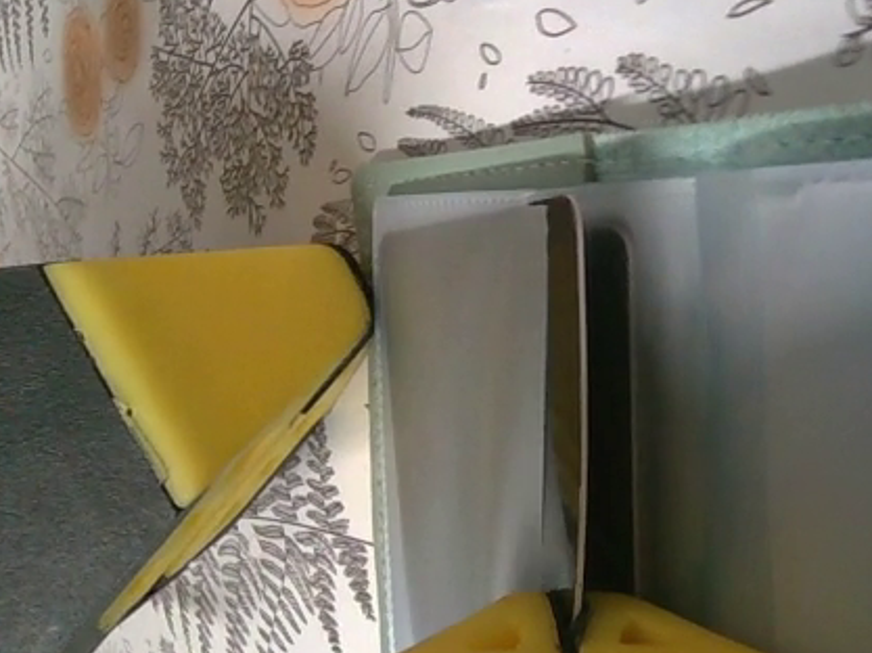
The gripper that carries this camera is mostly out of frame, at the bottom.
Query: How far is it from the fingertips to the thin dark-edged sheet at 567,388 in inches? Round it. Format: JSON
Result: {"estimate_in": 1}
